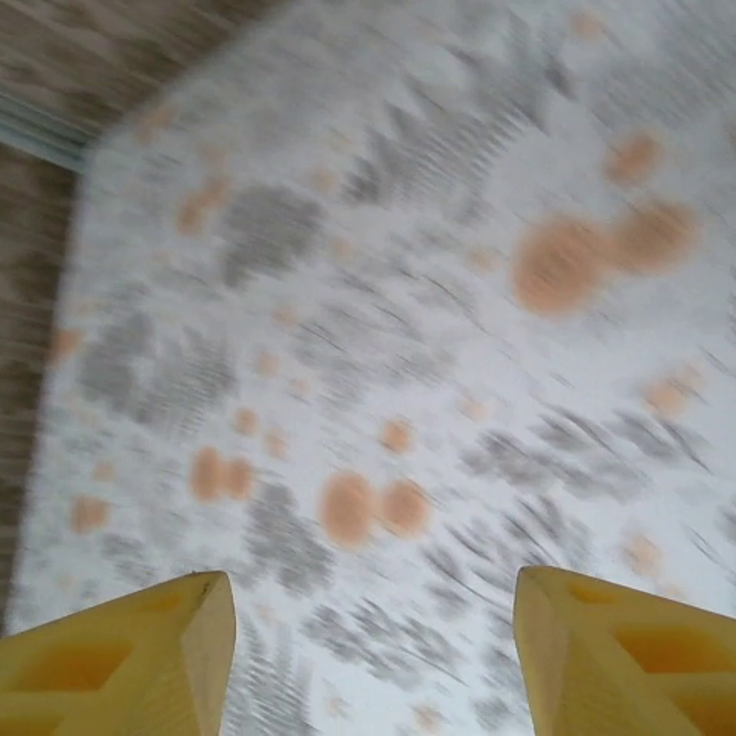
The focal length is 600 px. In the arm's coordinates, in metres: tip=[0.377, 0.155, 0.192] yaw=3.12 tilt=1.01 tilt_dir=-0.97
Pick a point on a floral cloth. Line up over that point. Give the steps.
Floral cloth: at (456, 292)
Where the gripper would land: (702, 572)
Error right in the picture ~ -0.092 m
Error up in the picture ~ 0.142 m
Picture right, in the arm's axes = (cos(yaw), sin(yaw)) = (cos(3.12), sin(3.12)) = (-1.000, 0.022)
Picture up, in the arm's axes = (-sin(yaw), cos(yaw)) = (-0.022, -1.000)
Move = error right * picture right + error up * picture up = -0.092 * (-1.000, 0.022) + 0.142 * (-0.022, -1.000) = (0.089, -0.144) m
New position = tip + move = (0.377, 0.155) + (0.089, -0.144) = (0.466, 0.011) m
Distance to move = sqrt(0.089**2 + (-0.144)**2) = 0.169 m
Lined up to begin with (within 0.02 m)? 0.169 >= 0.02, so no
